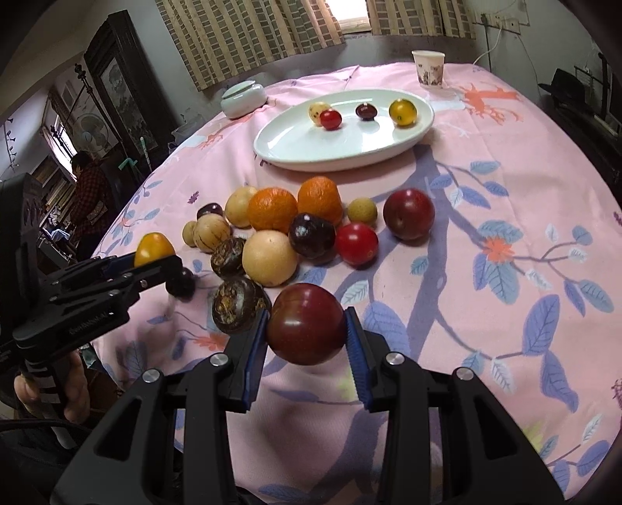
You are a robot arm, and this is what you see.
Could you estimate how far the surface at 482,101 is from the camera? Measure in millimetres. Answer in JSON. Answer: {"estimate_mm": 269}
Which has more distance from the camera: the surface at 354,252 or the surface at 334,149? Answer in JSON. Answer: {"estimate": "surface at 334,149"}
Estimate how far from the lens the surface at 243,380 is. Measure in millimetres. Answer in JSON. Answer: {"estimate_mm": 69}
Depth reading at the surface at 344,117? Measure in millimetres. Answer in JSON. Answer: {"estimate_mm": 340}
